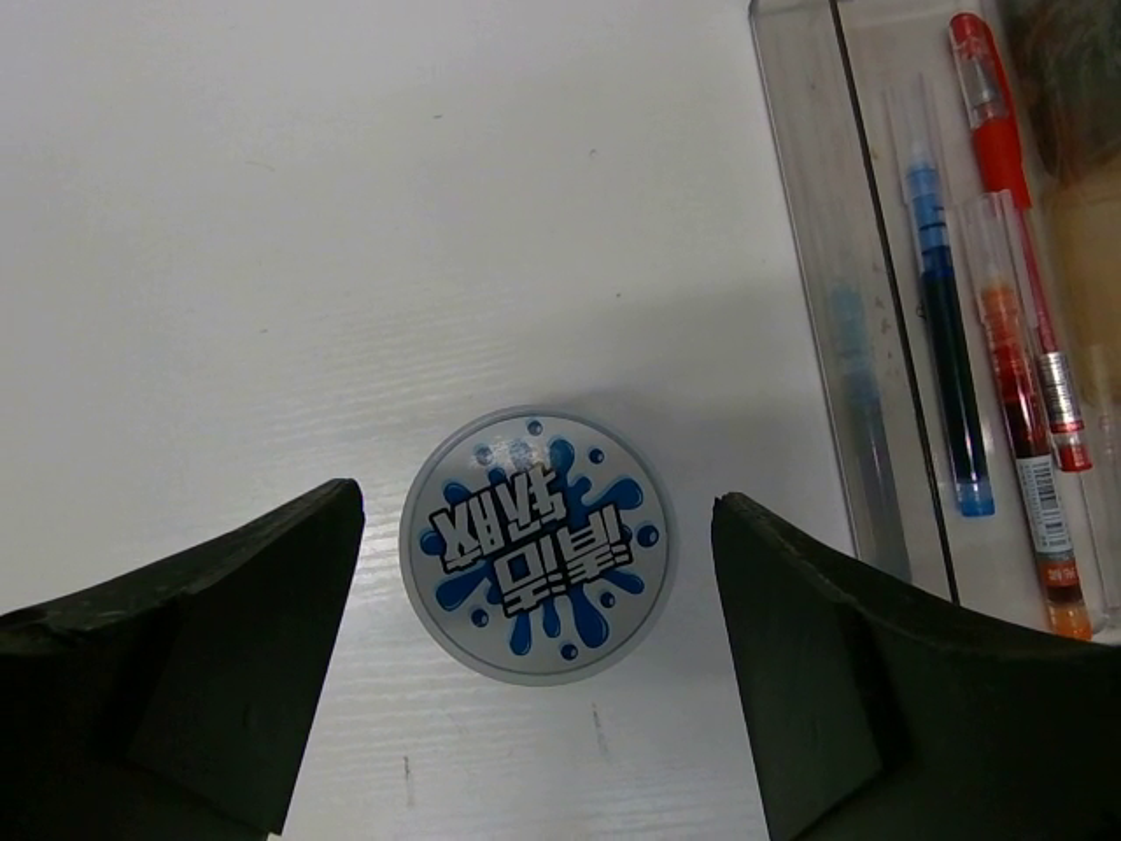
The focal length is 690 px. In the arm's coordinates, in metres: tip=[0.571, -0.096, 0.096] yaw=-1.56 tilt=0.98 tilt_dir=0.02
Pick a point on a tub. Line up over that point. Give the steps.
Tub: at (536, 545)
Spot straight below the gripper: (534, 503)
Error right in the image ≈ 0.001 m
Error up in the image ≈ -0.009 m
Image right, in the arm's axes = (cos(yaw), sin(yaw)) = (cos(-1.56), sin(-1.56)) = (0.011, -1.000)
Image up, in the arm's axes = (-sin(yaw), cos(yaw)) = (1.000, 0.011)
Move = error right × image right + error up × image up = 0.001 × (0.011, -1.000) + (-0.009) × (1.000, 0.011) = (-0.009, -0.001) m
Goal = tip + move = (0.571, -0.096) + (-0.009, -0.001) = (0.562, -0.097) m
Length of the move = √((-0.009)² + (-0.001)²) = 0.009 m
Lined up before moving (within 0.02 m)? 0.009 < 0.02, so yes
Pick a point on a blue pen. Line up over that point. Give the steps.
Blue pen: at (943, 333)
Spot straight below the gripper: (534, 503)
Error right in the image ≈ 0.127 m
Error up in the image ≈ 0.054 m
Image right, in the arm's axes = (cos(yaw), sin(yaw)) = (cos(-1.56), sin(-1.56)) = (0.011, -1.000)
Image up, in the arm's axes = (-sin(yaw), cos(yaw)) = (1.000, 0.011)
Move = error right × image right + error up × image up = 0.127 × (0.011, -1.000) + 0.054 × (1.000, 0.011) = (0.055, -0.126) m
Goal = tip + move = (0.571, -0.096) + (0.055, -0.126) = (0.626, -0.222) m
Length of the move = √(0.055² + (-0.126)²) = 0.137 m
Lined up before moving (within 0.02 m)? 0.137 ≥ 0.02, so no
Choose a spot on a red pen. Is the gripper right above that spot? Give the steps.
Red pen: at (1022, 246)
Spot straight below the gripper: (534, 503)
Error right in the image ≈ 0.152 m
Error up in the image ≈ 0.081 m
Image right, in the arm's axes = (cos(yaw), sin(yaw)) = (cos(-1.56), sin(-1.56)) = (0.011, -1.000)
Image up, in the arm's axes = (-sin(yaw), cos(yaw)) = (1.000, 0.011)
Move = error right × image right + error up × image up = 0.152 × (0.011, -1.000) + 0.081 × (1.000, 0.011) = (0.083, -0.151) m
Goal = tip + move = (0.571, -0.096) + (0.083, -0.151) = (0.654, -0.247) m
Length of the move = √(0.083² + (-0.151)²) = 0.172 m
Lined up (within 0.02 m)? 0.172 ≥ 0.02, so no
